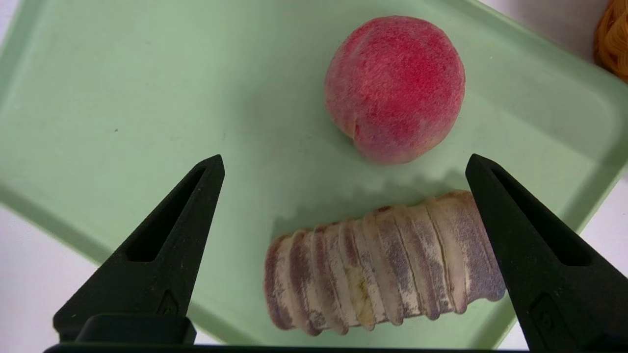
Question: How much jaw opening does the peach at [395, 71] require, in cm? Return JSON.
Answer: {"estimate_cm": 6.3}

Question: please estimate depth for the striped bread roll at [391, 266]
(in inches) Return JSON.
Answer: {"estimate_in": 6.6}

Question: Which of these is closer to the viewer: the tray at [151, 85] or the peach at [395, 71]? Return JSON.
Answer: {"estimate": "peach"}

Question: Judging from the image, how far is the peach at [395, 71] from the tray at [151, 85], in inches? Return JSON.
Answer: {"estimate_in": 6.7}

